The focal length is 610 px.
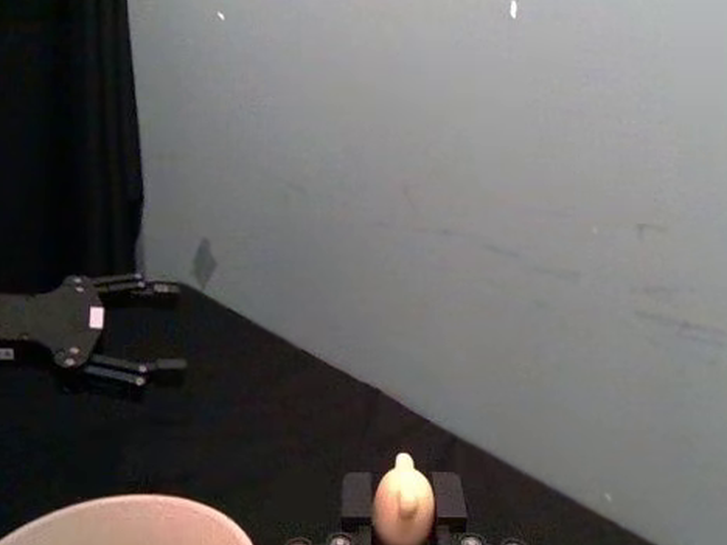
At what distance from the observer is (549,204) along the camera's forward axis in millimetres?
458

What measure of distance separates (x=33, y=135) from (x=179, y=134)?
246mm

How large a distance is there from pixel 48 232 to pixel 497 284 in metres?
0.780

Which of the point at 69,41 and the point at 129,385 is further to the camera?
the point at 69,41

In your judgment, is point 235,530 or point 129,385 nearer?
point 235,530

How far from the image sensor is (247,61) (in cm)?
72.6

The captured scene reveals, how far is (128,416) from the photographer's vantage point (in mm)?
538

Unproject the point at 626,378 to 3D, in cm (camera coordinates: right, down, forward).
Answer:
(18.8, 7.6, 43.0)

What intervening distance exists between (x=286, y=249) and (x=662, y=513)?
0.470 meters

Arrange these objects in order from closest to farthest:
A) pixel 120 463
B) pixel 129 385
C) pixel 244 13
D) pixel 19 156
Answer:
pixel 129 385 → pixel 120 463 → pixel 244 13 → pixel 19 156

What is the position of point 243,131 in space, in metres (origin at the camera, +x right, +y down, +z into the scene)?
(-0.146, -0.171, 0.753)

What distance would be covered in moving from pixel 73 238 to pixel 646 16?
2.929 feet

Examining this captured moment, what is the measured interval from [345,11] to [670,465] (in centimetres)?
48.1

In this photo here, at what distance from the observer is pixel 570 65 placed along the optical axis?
43.2 cm

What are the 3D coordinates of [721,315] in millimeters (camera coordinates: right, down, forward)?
(225, 27, 377)

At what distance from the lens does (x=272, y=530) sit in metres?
0.409

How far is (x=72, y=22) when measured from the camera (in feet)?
3.033

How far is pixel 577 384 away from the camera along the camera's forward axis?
0.461 metres

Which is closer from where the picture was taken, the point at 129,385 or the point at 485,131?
the point at 129,385

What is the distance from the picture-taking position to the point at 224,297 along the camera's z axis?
2.792ft

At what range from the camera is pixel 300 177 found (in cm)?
68.1

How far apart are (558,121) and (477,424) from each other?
266 millimetres

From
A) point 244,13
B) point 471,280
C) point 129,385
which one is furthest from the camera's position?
point 244,13
